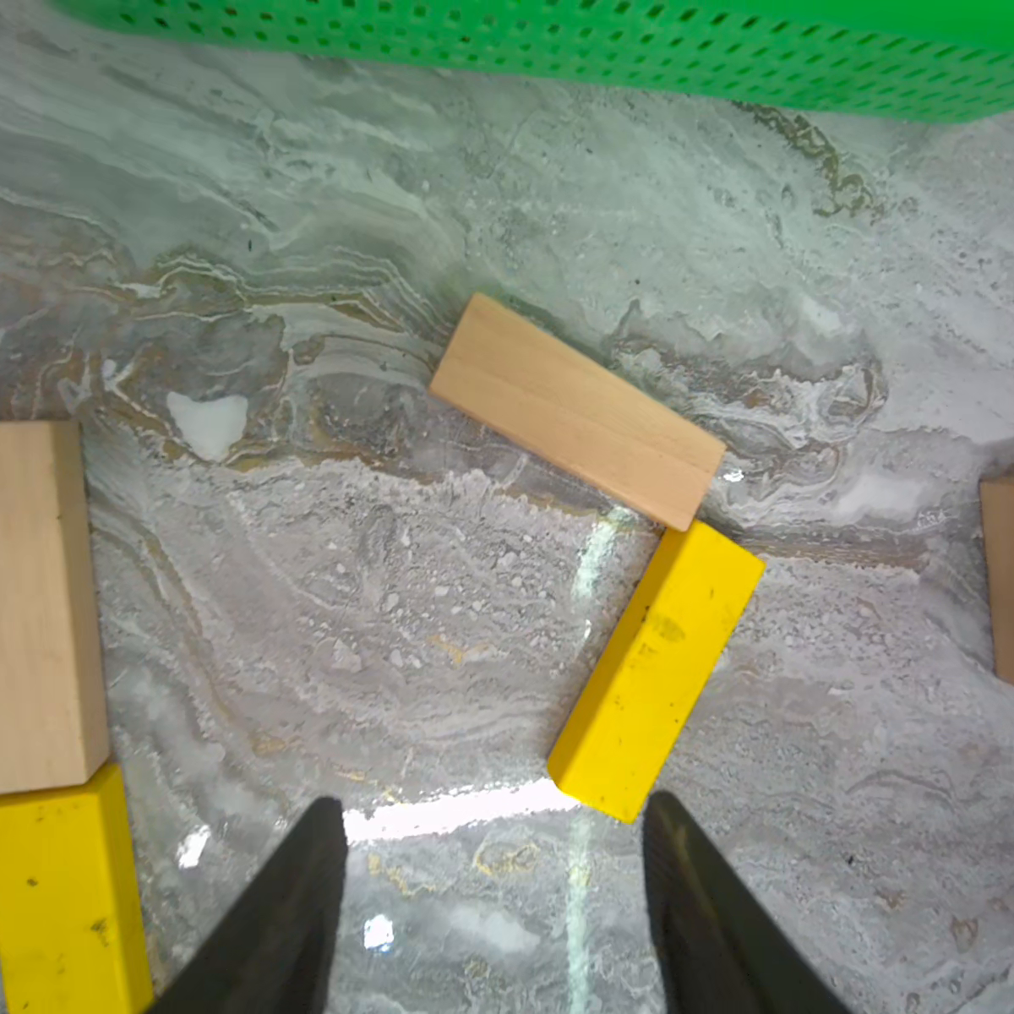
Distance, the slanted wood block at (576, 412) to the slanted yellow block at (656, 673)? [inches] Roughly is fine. 3 inches
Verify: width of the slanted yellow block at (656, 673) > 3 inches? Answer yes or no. no
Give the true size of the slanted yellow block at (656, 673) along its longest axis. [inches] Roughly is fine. 4 inches
